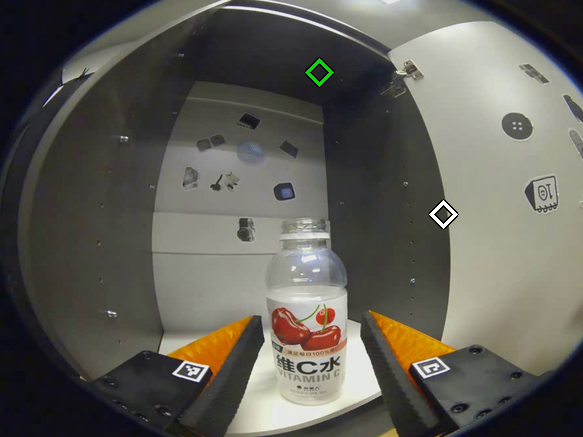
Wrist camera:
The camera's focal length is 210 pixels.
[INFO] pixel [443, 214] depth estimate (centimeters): 21.9
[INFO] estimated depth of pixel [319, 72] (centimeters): 35.9
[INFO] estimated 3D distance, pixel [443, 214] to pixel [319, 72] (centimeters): 41.5
